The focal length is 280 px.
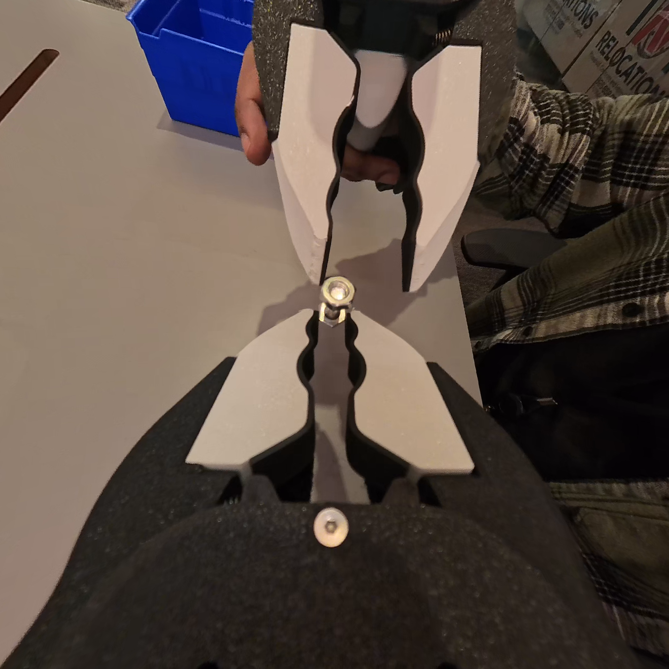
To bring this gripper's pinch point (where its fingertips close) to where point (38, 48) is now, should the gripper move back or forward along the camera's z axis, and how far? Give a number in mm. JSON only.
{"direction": "forward", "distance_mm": 248}

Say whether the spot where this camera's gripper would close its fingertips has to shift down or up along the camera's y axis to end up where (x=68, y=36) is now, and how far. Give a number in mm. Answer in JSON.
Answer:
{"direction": "up", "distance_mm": 431}

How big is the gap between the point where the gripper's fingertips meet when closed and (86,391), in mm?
239

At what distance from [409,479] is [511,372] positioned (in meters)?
0.321

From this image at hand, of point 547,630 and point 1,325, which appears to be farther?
point 1,325

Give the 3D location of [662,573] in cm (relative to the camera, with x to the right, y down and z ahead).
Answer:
(22.4, 16.4, 19.2)

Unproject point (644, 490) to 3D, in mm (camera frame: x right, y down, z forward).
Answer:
(229, 115, 207)

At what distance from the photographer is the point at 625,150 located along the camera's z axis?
0.884ft

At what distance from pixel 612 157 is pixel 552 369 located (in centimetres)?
21.4

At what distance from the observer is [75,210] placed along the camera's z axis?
0.304m

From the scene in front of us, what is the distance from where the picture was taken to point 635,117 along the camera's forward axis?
262 mm

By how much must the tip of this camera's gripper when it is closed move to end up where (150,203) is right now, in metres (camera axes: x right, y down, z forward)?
(-0.215, -0.143, 0.185)

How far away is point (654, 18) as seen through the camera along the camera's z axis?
1653 mm

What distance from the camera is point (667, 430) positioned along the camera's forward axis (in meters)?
0.205

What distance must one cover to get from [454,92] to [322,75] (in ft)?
0.164

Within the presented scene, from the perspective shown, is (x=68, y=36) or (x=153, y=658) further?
(x=68, y=36)

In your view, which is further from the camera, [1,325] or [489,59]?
[1,325]

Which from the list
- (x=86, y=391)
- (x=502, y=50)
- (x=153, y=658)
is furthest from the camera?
(x=86, y=391)

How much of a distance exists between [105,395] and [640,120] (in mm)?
540

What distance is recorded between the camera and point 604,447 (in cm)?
24.3

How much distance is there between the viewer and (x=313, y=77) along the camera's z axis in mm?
103

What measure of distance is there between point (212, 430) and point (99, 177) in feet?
1.351

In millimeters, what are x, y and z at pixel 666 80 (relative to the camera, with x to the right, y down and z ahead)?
(1856, -1419, 1569)

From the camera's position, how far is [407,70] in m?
0.123

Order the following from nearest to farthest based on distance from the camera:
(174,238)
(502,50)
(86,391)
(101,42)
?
(502,50) < (86,391) < (174,238) < (101,42)

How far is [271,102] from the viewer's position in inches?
4.08

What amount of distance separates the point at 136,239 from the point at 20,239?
0.101 meters
